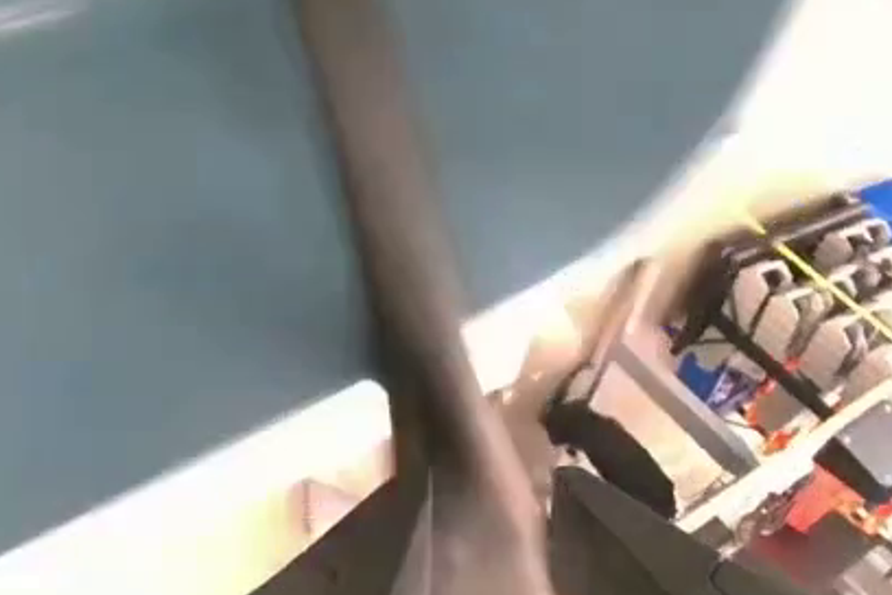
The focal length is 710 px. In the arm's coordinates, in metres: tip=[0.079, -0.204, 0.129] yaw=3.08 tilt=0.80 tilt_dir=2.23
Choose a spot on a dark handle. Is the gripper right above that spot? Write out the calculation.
Dark handle: pixel (401, 305)
Where the gripper would land: (395, 358)
Error right in the picture: about 0.006 m
Error up in the picture: about 0.004 m
Picture right, in the arm's axes = (cos(yaw), sin(yaw)) = (cos(3.08), sin(3.08)) = (-0.998, 0.062)
Picture up, in the arm's axes = (-sin(yaw), cos(yaw)) = (-0.062, -0.998)
Move = error right * picture right + error up * picture up = 0.006 * (-0.998, 0.062) + 0.004 * (-0.062, -0.998) = (-0.006, -0.004) m
Goal = tip + move = (0.079, -0.204) + (-0.006, -0.004) = (0.073, -0.208) m
Length of the move = sqrt((-0.006)^2 + (-0.004)^2) = 0.007 m
Lined up (within 0.02 m)? 0.007 < 0.02, so yes
